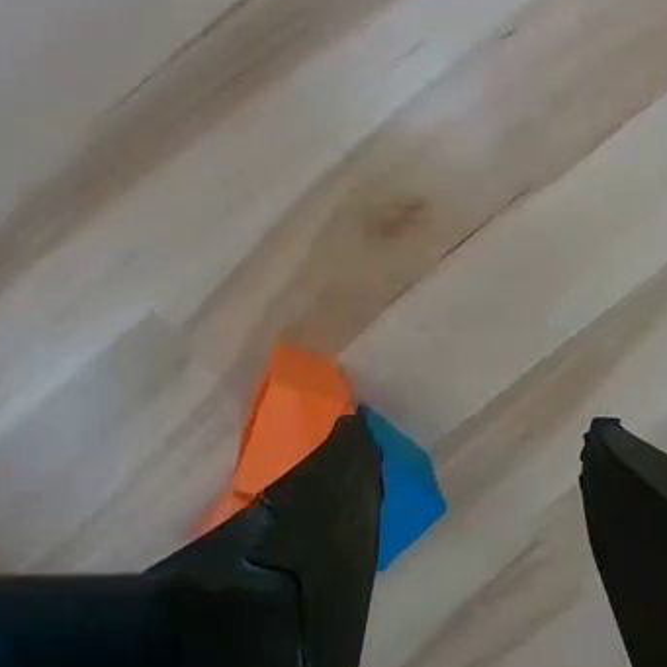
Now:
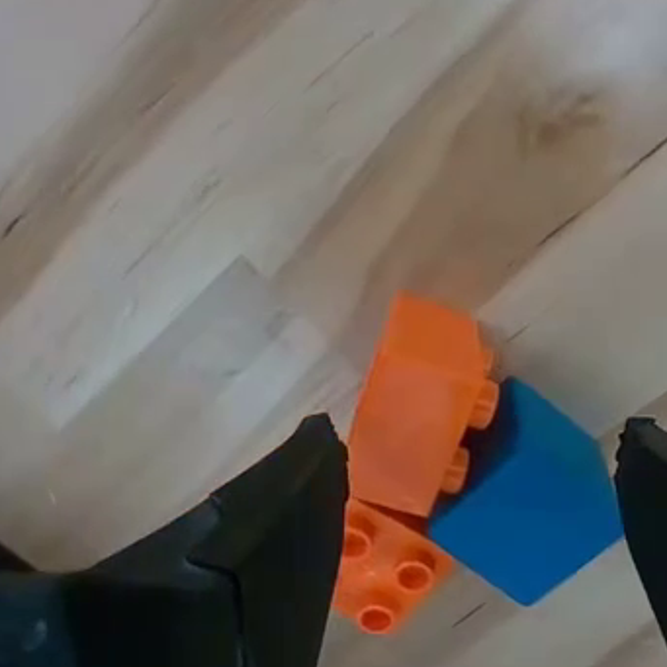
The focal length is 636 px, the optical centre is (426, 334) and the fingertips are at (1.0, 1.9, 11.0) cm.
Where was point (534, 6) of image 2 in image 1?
[388, 137]
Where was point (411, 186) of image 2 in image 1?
[288, 264]
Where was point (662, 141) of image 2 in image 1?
[470, 233]
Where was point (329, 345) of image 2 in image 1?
[218, 383]
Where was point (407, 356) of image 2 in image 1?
[289, 388]
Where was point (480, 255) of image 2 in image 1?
[339, 314]
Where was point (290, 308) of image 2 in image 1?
[190, 353]
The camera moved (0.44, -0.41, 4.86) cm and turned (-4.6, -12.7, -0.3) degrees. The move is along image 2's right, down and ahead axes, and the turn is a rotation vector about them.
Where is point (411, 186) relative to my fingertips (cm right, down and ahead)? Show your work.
Same point in image 1: (288, 264)
Lens distortion: small
Corrected for the turn = (288, 264) rotated by (4.6, 12.7, 0.3) degrees = (431, 213)
Disparity in y = 213 - 186 = 27 px
Pixels from centre = 213 - 334 = -121 px
Depth = (focal length × move down - pixels from centre × move ahead) / disparity = (636 × (-0.41) - (-121) × 4.86) / 27 = (-260.76 - (-588.06)) / 27 = 327.3 / 27 = 12.1 cm
Right of the camera = (x - centre x) × depth / focal length = (411 - 426) × 12.1 / 636 = -0.3 cm
Down from the camera = (y - centre y) × depth / focal length = (186 - 334) × 12.1 / 636 = -2.8 cm
From the fingertips = (right, down, depth) - fingertips = (-0.3, -2.8, 12.1) - (1.0, 1.9, 11.0) = (-1.3, -4.7, 1.1) cm
Between the fingers? no
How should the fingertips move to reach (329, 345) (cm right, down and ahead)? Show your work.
Same point in image 1: (218, 383)
Lens distortion: small
Corrected for the turn = (218, 383) rotated by (4.6, 12.7, 0.3) degrees = (366, 330)
Disparity in x = 366 - 329 = 37 px
Pixels from centre = 366 - 426 = -60 px
Depth = (focal length × move right - pixels from centre × move ahead) / disparity = (636 × 0.44 - (-60) × 4.86) / 37 = (279.84 - (-291.6)) / 37 = 571.44 / 37 = 15.4 cm
Right of the camera = (x - centre x) × depth / focal length = (329 - 426) × 15.4 / 636 = -2.3 cm
Down from the camera = (y - centre y) × depth / focal length = (345 - 334) × 15.4 / 636 = 0.3 cm
From the fingertips = (right, down, depth) - fingertips = (-2.3, 0.3, 15.4) - (1.0, 1.9, 11.0) = (-3.3, -1.6, 4.4) cm
Between the fingers? no
